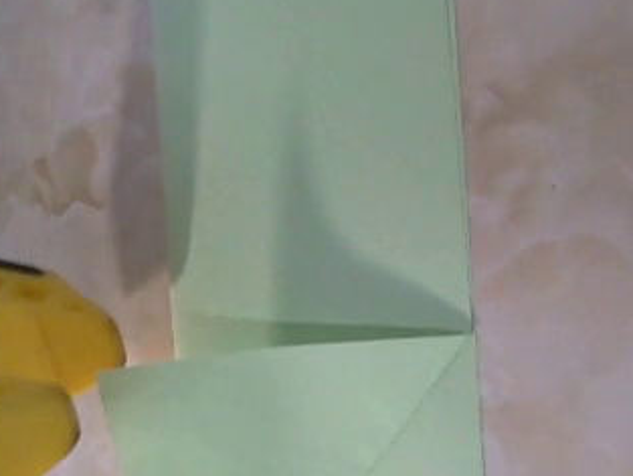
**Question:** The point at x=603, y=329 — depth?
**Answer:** 140 mm or so.

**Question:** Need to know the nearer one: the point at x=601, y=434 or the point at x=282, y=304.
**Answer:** The point at x=601, y=434, I think.

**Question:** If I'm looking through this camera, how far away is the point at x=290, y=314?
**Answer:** The depth is 198 mm.

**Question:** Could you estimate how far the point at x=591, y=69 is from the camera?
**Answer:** Close to 139 mm.

